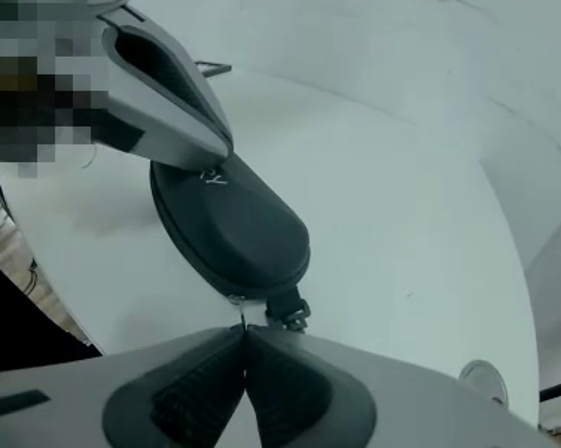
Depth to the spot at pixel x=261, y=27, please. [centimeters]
45.2 centimeters, roughly.
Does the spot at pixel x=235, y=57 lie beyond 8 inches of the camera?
yes
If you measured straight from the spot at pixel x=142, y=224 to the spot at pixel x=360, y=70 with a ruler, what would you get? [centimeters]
Close to 52.8 centimeters.
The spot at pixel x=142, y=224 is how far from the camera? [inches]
About 6.5 inches from the camera.
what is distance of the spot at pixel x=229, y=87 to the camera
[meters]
That's 0.422 meters.
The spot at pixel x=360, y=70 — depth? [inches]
I'd say 17.2 inches.
